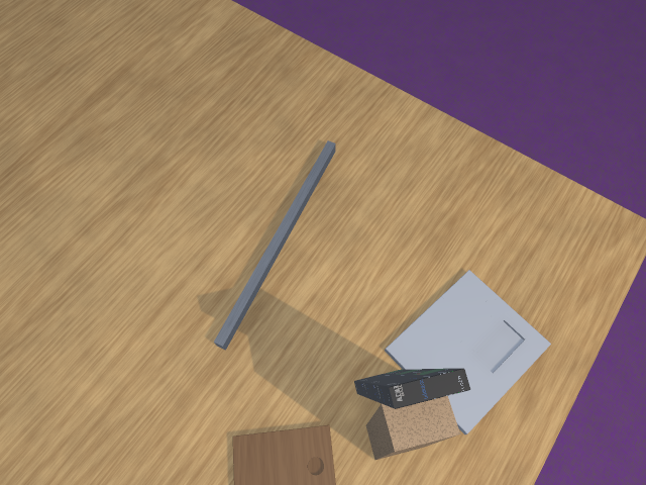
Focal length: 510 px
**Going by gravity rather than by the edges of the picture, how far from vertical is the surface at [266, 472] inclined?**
90 degrees

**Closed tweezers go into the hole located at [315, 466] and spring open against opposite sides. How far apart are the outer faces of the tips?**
0.6 inches

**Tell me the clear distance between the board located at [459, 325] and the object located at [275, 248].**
5.8 inches

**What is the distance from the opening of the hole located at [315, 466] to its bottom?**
0.2 inches

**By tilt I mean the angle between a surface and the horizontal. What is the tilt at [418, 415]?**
0 degrees

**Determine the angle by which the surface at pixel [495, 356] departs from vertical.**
90 degrees

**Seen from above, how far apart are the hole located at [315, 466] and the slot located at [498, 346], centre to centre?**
8.4 inches

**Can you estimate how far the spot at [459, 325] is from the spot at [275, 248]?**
8.3 inches

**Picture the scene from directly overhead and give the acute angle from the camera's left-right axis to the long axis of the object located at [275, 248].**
65 degrees

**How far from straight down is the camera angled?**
25 degrees

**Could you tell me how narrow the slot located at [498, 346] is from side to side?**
1.1 inches

